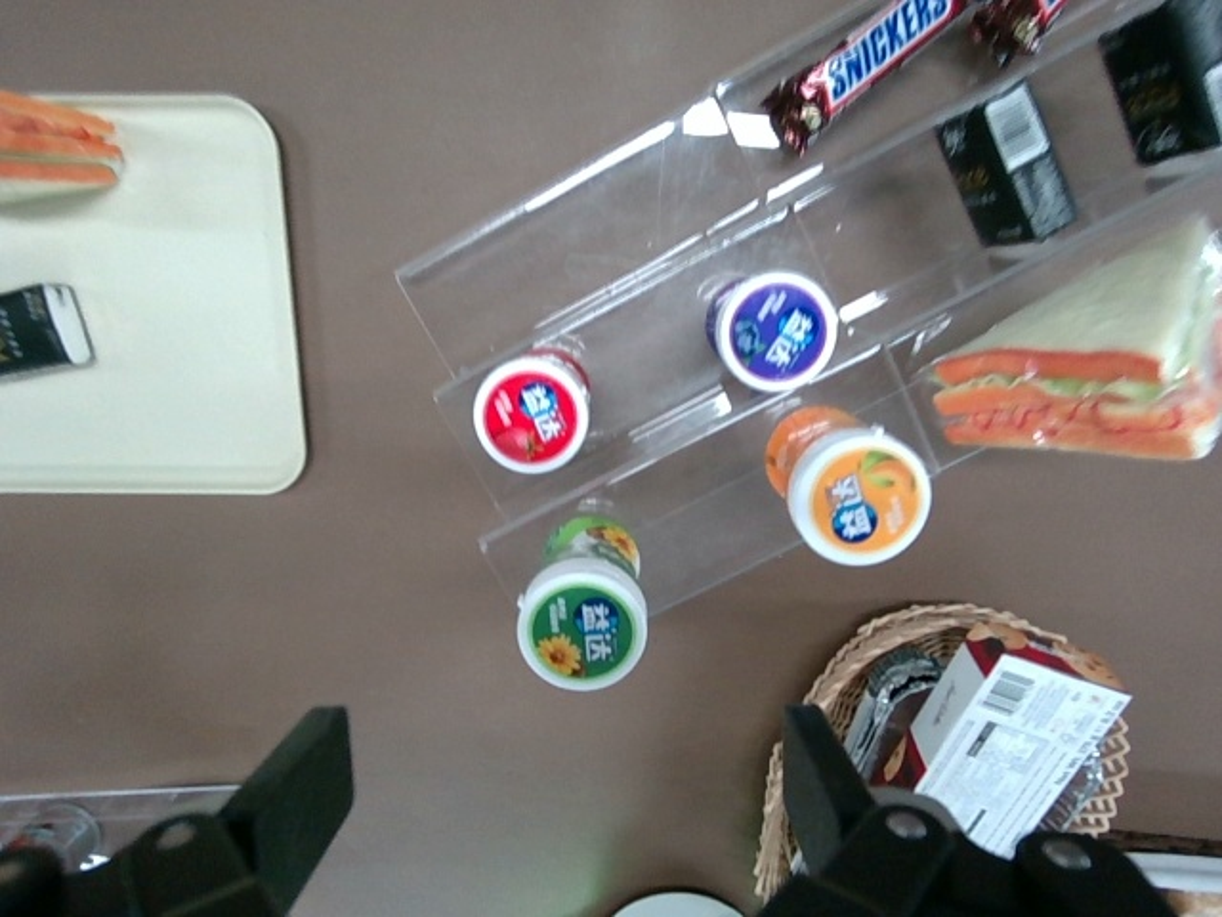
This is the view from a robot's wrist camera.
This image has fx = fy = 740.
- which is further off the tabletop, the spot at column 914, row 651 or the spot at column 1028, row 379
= spot at column 1028, row 379
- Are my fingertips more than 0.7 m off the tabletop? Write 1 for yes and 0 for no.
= 0
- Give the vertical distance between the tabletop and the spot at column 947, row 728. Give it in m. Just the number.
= 0.113
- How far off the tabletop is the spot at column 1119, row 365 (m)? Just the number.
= 0.241
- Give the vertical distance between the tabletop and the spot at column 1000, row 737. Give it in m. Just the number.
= 0.119
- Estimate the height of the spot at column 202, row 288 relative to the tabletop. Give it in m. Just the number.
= 0.000
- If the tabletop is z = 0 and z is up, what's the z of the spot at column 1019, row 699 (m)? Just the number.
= 0.123
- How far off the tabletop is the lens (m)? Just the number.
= 0.516
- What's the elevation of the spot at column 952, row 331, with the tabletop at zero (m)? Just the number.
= 0.124
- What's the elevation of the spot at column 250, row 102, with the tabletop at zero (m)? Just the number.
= 0.000
